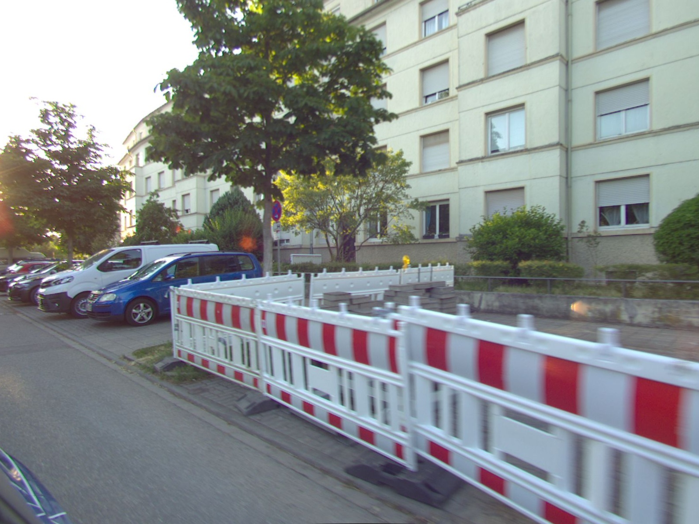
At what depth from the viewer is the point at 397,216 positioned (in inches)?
824

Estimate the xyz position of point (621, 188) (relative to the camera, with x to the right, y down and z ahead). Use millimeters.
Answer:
(9027, -2379, 14074)

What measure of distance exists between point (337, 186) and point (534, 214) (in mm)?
6404

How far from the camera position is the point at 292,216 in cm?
1502

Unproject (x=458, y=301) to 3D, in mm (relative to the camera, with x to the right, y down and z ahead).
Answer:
(1826, 629, 7158)

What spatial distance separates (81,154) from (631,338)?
19.6m

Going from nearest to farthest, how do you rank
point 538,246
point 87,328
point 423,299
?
1. point 423,299
2. point 87,328
3. point 538,246

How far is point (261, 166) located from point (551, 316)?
6431mm

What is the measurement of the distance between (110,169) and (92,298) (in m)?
11.7

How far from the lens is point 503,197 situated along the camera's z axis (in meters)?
16.3

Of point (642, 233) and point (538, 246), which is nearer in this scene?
point (538, 246)

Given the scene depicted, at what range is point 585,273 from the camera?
8565 mm

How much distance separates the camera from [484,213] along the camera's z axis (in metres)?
13.7

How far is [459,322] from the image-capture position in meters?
7.21

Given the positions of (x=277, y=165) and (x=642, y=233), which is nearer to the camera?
(x=277, y=165)

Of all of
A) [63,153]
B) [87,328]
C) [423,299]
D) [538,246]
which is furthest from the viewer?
[63,153]

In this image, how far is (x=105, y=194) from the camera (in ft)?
58.1

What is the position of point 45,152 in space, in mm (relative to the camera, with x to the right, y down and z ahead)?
(-12562, -4410, 18619)

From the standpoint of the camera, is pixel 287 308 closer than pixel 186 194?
Yes

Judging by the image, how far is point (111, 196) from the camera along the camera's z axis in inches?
769

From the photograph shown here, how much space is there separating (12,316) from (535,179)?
16.8 m

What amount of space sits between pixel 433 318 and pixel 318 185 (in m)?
9.70

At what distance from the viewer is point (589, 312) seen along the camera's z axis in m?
8.30
